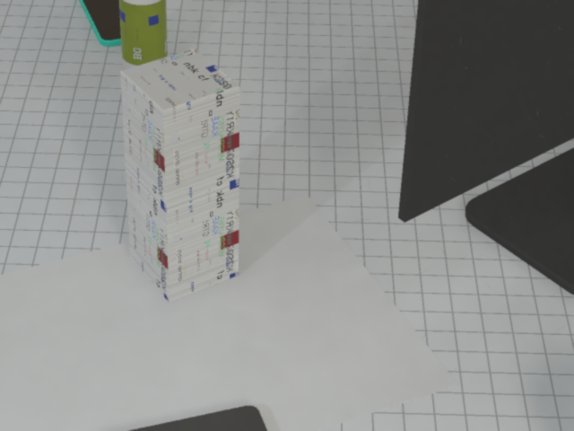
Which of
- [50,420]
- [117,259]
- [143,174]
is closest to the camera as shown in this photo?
[50,420]

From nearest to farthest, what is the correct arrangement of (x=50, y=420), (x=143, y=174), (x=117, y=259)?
(x=50, y=420) < (x=143, y=174) < (x=117, y=259)

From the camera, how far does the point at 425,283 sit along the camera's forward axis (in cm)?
124.0

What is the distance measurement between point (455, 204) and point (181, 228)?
0.980 feet

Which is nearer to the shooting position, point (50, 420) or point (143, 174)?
point (50, 420)

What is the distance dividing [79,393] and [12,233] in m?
0.22

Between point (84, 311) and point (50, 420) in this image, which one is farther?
point (84, 311)

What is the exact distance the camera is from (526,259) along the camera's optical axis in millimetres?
1261

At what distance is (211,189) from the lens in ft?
3.82

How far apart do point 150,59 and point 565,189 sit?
0.46 metres

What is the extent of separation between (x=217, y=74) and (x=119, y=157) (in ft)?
0.91

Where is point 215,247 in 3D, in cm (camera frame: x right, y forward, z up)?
(-6.1, 120.4, -2.7)

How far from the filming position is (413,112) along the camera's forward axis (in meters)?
1.05

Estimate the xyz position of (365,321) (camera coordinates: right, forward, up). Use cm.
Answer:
(6.7, 119.6, -9.1)

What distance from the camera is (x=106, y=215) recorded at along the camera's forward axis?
1306 millimetres

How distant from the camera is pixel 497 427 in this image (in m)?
1.10

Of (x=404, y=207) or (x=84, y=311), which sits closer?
(x=404, y=207)

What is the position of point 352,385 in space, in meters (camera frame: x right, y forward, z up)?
(0.053, 1.134, -0.137)

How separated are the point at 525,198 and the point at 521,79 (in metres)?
0.23

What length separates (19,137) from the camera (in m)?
1.40

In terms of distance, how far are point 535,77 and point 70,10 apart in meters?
0.67

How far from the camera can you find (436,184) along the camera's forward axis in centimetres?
111.8

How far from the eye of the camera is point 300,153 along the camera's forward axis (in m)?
1.39
